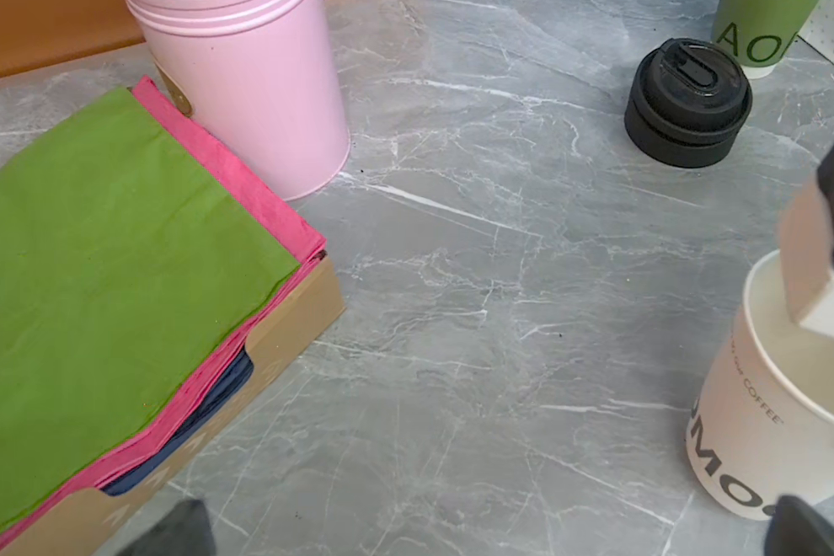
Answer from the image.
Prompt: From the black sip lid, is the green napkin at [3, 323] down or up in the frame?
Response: down

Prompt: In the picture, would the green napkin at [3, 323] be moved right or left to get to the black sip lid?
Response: right

